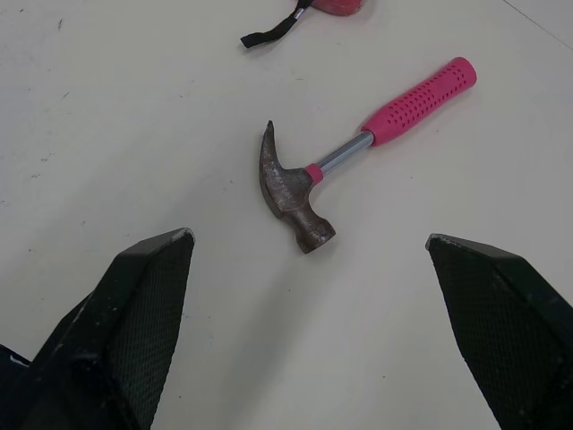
[request] The point at [264, 47] is how far from the point at [194, 219], in inches? Number only.
[reply] 4.7
[request] Checking: how far is the point at [264, 47] from my camera right now, in inches? Number only.
[reply] 8.7
[request] distance camera the point at [194, 219]
In inches, please. Number only.
[reply] 7.2
